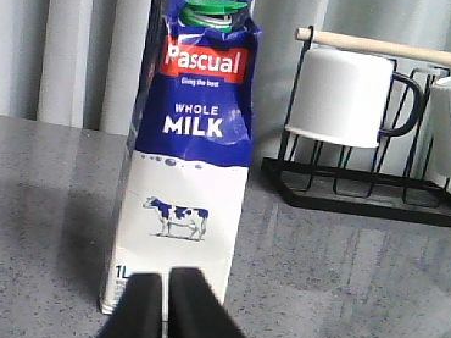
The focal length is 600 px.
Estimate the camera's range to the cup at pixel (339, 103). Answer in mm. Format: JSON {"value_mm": 583}
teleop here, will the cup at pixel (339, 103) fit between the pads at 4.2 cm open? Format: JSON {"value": false}
